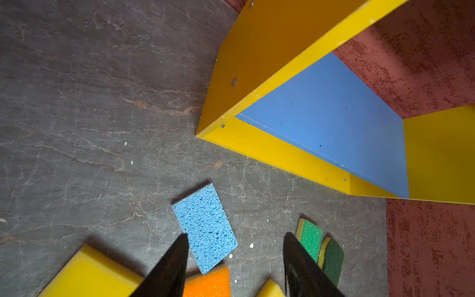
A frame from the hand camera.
Plotting raw top-origin pixel (x, y) centers on a standard y-up chart, which point sits nearer the chart's top, the orange-topped sponge at [211, 285] or the light blue sponge at [200, 213]? Answer: the orange-topped sponge
Printing this photo line by line beginning at the top, would the orange-topped sponge at [211, 285] start printing earlier than the light blue sponge at [200, 213]? Answer: no
If the gripper's shell got scuffed by the yellow sponge at [269, 287], which side, right or left in the camera's view, would the scuff least likely be on? Answer: left
